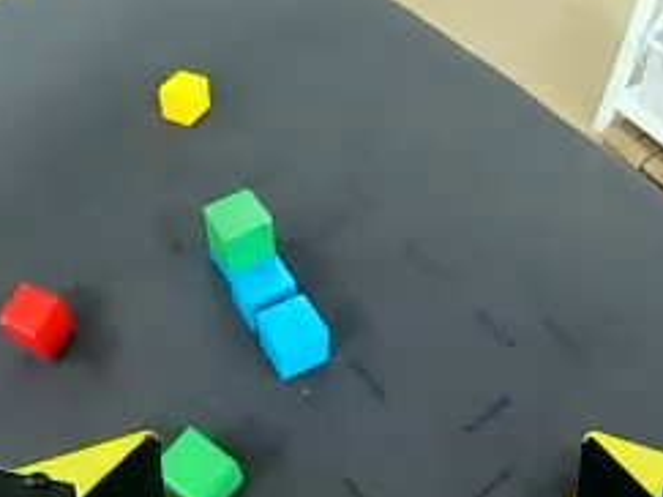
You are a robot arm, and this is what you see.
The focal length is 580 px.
For which would a laser rangefinder at the camera measure a shorter light flight time: the green cube @ x=200, y=471 or the yellow cube @ x=184, y=96?
The green cube.
Measuring sideways from the green cube @ x=200, y=471, which edge of the frame, right or left, could a ruler reach in the shortest distance?
Left.
From the camera's viewpoint, should the yellow cube @ x=184, y=96 be moved left or right to close the sideways gap to the blue cube @ x=293, y=329?
Right.
Moving straight at a fixed speed, which of the green cube @ x=200, y=471 or the yellow cube @ x=184, y=96 would take the camera fewer seconds to touch?
The green cube.
Does the right side of the frame lie nearer to the green cube @ x=200, y=471 than the left side does?
No.
